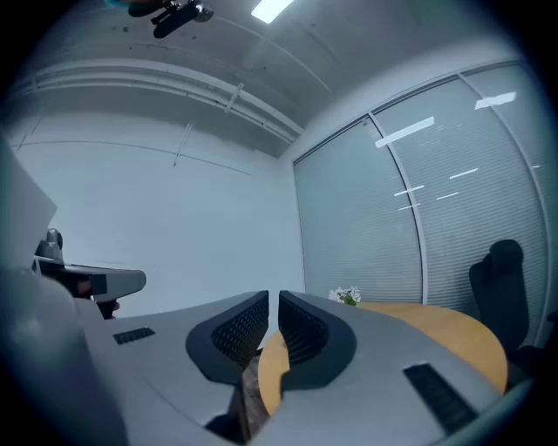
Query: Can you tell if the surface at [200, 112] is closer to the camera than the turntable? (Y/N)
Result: I can't see the turntable here.
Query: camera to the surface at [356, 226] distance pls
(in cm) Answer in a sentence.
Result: It's about 99.7 cm away.
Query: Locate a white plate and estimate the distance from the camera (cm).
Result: I can't find the white plate in this picture.
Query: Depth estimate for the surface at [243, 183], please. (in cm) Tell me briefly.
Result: Approximately 137.5 cm.
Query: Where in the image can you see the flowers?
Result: [346, 296]
